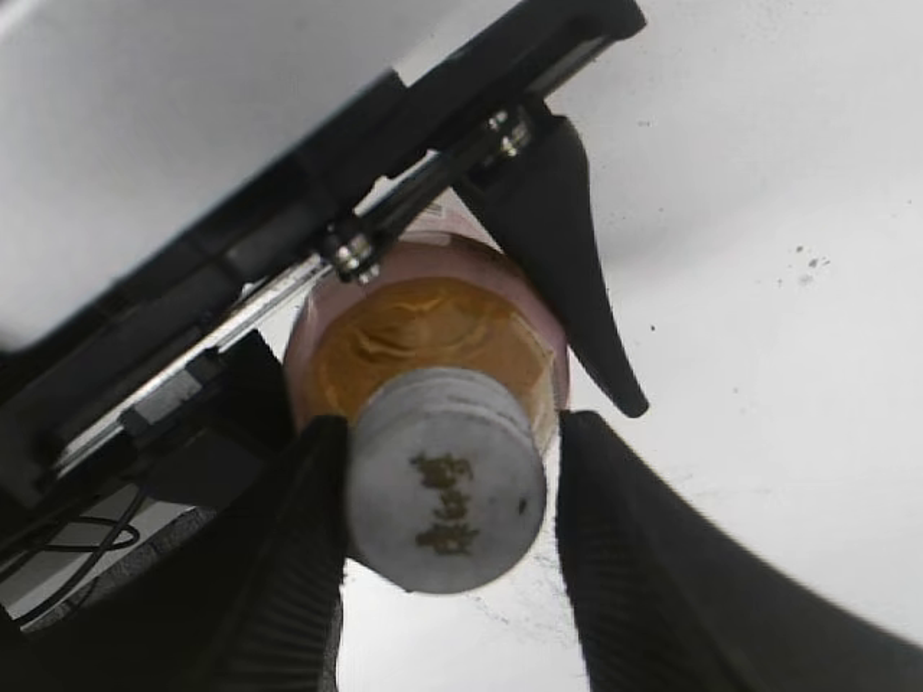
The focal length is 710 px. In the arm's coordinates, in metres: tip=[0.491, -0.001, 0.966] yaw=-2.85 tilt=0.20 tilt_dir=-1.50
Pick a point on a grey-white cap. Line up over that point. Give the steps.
Grey-white cap: pixel (449, 498)
Spot straight below the gripper: (459, 468)
Gap right in the image ≈ -0.002 m
Gap up in the image ≈ 0.006 m, after correcting for the viewing angle (in raw pixels, the point is below the landing spot)
Image right, in the arm's axes = (cos(yaw), sin(yaw)) = (cos(-2.85), sin(-2.85)) = (-0.958, -0.287)
Image up, in the arm's axes = (-sin(yaw), cos(yaw)) = (0.287, -0.958)
Move = gap right × image right + gap up × image up = -0.002 × (-0.958, -0.287) + 0.006 × (0.287, -0.958) = (0.004, -0.005) m
Goal = tip + move = (0.491, -0.001) + (0.004, -0.005) = (0.495, -0.006) m
Length of the move = √(0.004² + (-0.005)²) = 0.006 m
Already lined up (within 0.02 m)? 0.006 < 0.02, so yes
